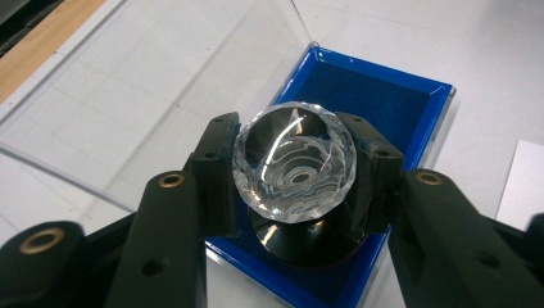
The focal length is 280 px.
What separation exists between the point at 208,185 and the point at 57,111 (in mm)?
209

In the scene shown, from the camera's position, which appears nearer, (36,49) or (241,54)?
(241,54)

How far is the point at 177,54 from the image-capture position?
0.218m

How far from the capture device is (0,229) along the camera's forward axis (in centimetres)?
17.9

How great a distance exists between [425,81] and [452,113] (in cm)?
2.6

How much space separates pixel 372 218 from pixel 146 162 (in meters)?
0.147

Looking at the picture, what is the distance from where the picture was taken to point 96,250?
6.5 centimetres

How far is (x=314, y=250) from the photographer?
101 mm

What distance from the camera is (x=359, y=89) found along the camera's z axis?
156 millimetres

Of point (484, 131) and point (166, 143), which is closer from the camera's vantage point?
point (484, 131)

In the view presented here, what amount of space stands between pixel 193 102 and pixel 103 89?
0.083m

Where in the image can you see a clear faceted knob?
[294,172]

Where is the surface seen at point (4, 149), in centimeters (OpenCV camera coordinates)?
(-20.2, -0.4, 20.8)

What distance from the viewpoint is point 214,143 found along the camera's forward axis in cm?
8.6

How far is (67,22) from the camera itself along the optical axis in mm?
295

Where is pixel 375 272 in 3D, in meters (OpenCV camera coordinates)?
(0.045, 0.052, 0.121)

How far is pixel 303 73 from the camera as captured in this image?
0.166 m

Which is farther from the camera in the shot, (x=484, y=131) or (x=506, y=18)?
(x=506, y=18)
